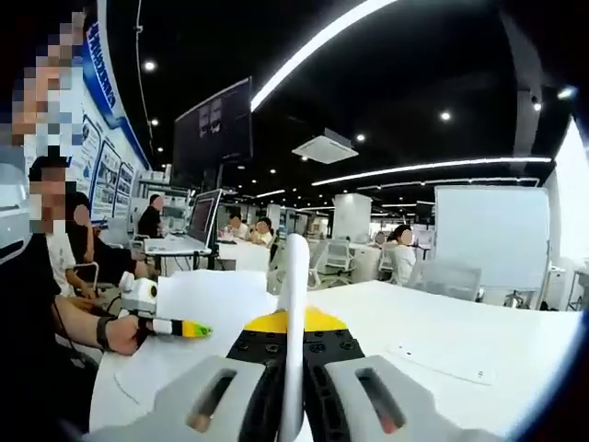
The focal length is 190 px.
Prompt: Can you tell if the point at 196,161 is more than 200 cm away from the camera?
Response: No

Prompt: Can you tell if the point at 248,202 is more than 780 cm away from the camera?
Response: No

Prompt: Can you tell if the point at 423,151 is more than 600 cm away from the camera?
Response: No

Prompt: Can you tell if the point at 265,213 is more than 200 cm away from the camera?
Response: Yes

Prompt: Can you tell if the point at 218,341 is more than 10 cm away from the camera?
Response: Yes

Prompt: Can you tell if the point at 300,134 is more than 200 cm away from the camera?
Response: Yes

